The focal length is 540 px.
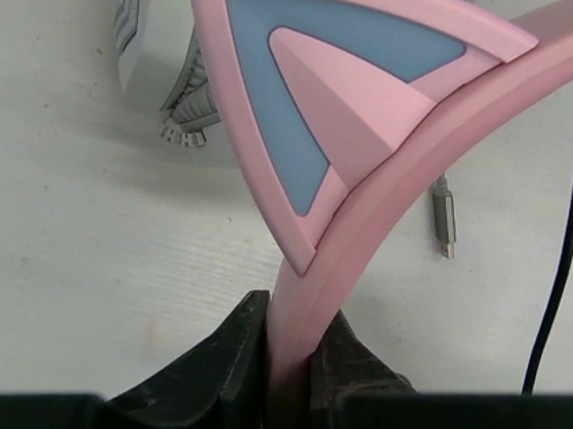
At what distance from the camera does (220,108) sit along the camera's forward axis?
0.282ft

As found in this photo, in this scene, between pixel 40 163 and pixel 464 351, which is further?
pixel 464 351

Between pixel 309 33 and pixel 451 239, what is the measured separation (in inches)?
11.86

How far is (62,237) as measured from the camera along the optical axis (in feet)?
1.082

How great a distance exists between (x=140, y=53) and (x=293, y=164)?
17.5 cm

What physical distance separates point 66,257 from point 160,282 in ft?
0.191

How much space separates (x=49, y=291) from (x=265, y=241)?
13.7cm

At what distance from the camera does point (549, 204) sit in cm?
38.4

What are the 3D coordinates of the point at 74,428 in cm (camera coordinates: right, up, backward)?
(-1.4, -1.5, -3.6)

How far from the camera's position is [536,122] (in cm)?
37.1

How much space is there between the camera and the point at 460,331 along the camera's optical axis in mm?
389

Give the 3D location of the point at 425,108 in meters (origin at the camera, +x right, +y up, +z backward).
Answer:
(0.022, 0.017, -0.085)

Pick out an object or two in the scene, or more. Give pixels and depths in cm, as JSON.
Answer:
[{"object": "cat ear", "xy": [337, 90], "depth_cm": 8.4}, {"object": "pink headband", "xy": [460, 90], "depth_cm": 8.4}]

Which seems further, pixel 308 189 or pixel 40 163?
pixel 40 163

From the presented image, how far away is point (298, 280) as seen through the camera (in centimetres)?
9.7

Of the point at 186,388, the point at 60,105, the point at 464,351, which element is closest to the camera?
the point at 186,388

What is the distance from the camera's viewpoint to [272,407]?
10.3cm

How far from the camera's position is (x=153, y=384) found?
0.083m
